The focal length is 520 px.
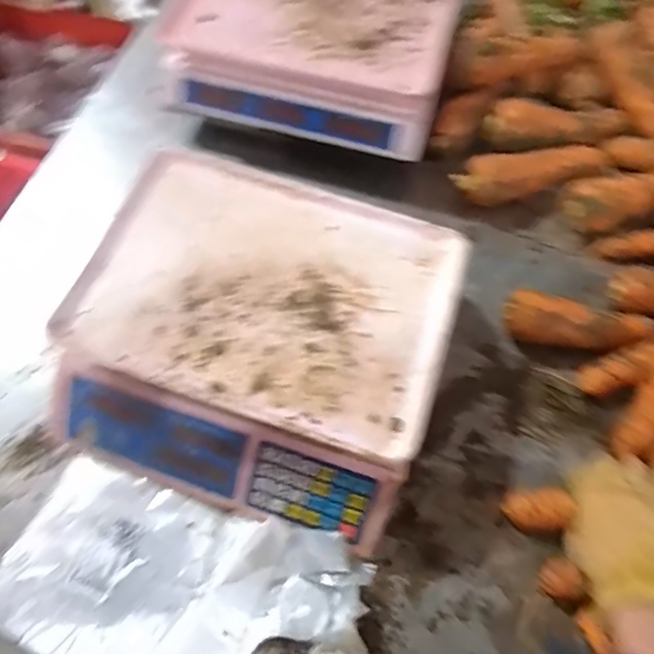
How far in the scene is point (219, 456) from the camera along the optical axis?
501 mm

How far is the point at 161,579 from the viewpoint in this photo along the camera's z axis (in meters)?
0.500

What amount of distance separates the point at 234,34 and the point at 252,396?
1.482 ft

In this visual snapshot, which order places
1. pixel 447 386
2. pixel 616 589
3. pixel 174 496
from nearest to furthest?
pixel 616 589 < pixel 174 496 < pixel 447 386

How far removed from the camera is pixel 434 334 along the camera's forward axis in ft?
1.526

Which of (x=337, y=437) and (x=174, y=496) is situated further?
(x=174, y=496)

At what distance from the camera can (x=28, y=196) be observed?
69.3cm

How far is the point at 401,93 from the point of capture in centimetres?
60.3

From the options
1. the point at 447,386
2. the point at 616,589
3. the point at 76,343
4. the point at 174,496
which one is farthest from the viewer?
the point at 447,386

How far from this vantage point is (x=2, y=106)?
1.266m

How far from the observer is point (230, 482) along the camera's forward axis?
0.506 m

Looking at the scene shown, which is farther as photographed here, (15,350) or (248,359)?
(15,350)

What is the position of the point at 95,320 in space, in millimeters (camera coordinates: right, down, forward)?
(-208, -7, 473)

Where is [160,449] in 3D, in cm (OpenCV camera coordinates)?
(-16.1, 11.7, 51.5)

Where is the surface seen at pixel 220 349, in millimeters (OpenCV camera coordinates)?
(-94, 19, 467)

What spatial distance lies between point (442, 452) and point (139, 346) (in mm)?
330

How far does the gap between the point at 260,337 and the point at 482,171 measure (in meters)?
0.358

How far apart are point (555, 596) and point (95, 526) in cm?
42.5

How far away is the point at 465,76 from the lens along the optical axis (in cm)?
68.7

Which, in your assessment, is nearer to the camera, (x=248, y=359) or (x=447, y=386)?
(x=248, y=359)

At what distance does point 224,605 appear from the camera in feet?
1.632

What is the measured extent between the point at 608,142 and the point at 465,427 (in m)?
0.434

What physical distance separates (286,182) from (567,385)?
376 mm
